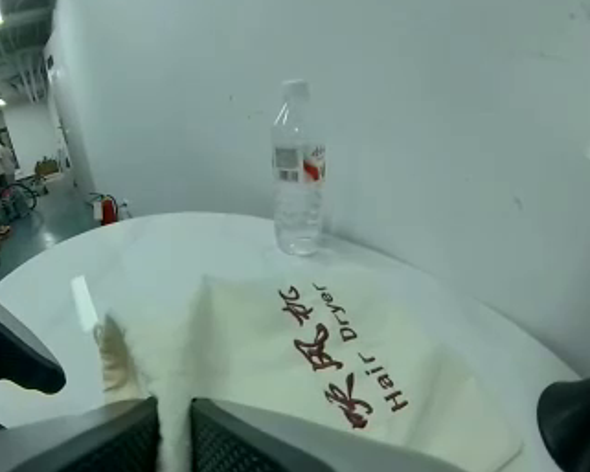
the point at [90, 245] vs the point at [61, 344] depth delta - 8 inches
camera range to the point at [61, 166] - 120 inches
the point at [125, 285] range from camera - 13 inches
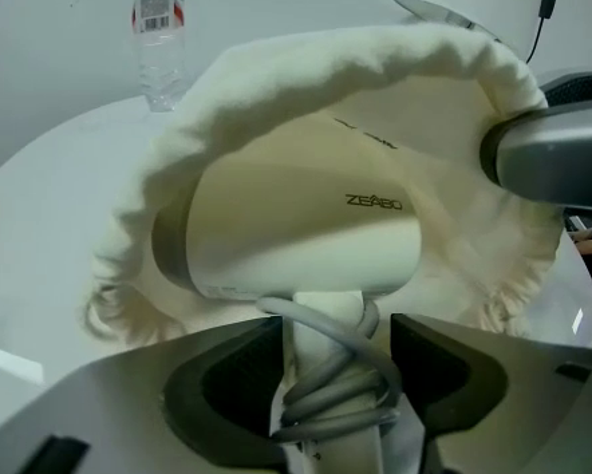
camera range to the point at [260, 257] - 3 inches
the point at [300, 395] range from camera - 3 inches
